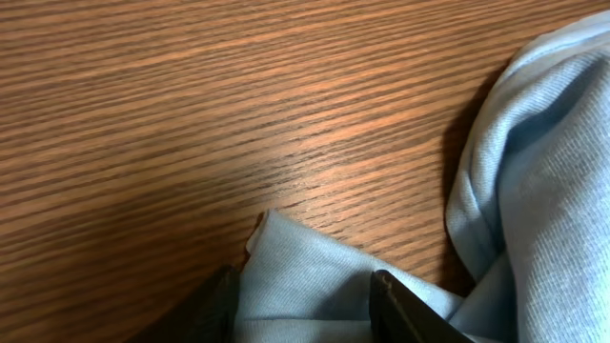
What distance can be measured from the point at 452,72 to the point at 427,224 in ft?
0.211

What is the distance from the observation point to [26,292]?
89 mm

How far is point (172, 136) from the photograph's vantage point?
0.341 feet

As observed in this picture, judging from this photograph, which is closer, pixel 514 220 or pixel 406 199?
pixel 514 220

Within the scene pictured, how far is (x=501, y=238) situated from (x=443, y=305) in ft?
0.098

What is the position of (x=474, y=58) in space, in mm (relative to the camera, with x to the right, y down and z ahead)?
(72, -49, 132)

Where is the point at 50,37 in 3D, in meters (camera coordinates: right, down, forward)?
(-0.084, -0.044, 0.101)

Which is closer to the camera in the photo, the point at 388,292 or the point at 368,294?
the point at 388,292

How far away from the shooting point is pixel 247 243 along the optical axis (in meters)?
0.102

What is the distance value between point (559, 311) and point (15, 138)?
0.161 m

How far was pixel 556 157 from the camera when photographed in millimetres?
85

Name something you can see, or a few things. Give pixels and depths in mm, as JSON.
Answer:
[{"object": "shirt", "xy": [315, 276], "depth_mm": 99}]

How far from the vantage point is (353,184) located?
11.3 cm

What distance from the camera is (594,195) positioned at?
0.077m

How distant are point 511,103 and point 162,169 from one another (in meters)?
0.118

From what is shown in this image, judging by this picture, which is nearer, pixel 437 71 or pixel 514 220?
pixel 514 220

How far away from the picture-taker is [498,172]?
0.104 m

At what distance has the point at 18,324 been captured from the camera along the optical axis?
8.8cm
